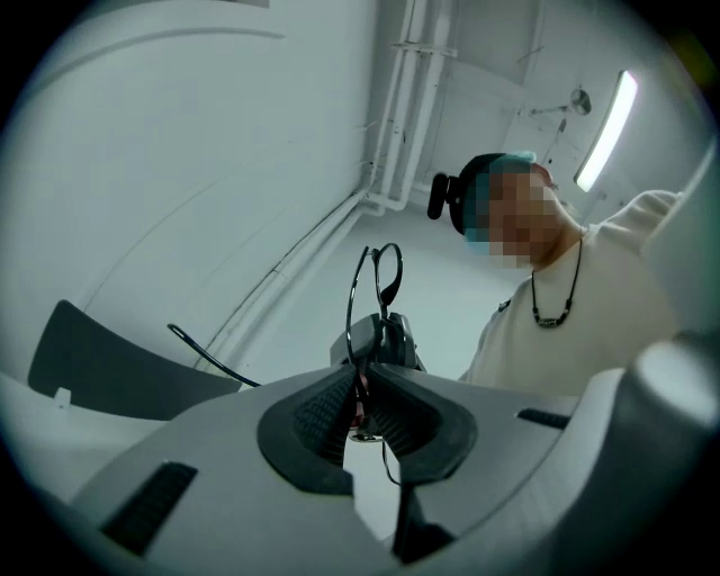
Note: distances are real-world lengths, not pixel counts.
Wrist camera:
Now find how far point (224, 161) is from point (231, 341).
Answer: 69.1cm.
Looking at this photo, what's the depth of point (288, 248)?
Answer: 93.4cm.
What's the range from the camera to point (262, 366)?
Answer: 76.7cm.
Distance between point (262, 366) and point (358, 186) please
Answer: 165.1cm.
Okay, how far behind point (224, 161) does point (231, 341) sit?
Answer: 20.8cm.
